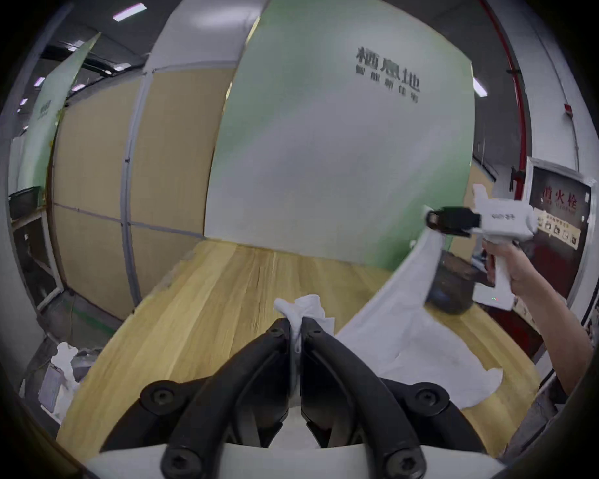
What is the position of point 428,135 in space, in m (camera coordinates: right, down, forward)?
(0.547, -0.438, 0.580)

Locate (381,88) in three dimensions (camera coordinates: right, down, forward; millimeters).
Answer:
(320, -578, 508)

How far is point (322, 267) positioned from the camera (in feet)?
2.081

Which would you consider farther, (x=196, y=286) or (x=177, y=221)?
(x=177, y=221)

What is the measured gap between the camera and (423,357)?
28.8 centimetres

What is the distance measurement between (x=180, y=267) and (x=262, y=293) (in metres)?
0.239

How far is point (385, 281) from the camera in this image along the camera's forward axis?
0.631m

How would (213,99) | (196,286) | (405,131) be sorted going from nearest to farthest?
1. (196,286)
2. (213,99)
3. (405,131)

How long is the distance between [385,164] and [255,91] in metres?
0.530

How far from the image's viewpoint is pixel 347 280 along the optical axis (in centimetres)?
58.1

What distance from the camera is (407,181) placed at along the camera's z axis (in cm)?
63.8

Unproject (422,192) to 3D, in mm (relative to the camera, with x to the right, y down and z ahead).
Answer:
(524, -199, 659)

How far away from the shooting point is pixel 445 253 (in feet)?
2.331

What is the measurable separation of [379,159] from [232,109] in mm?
547

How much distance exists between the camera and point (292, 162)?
57.9 cm

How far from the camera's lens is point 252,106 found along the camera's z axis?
0.499 meters

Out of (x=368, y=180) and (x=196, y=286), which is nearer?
(x=196, y=286)

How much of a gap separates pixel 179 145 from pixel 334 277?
71.1 cm

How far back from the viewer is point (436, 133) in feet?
1.894

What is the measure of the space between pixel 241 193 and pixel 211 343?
0.475 metres

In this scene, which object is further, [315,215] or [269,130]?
[315,215]

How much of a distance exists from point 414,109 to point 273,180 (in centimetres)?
65.8

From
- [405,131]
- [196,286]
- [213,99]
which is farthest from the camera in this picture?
[405,131]
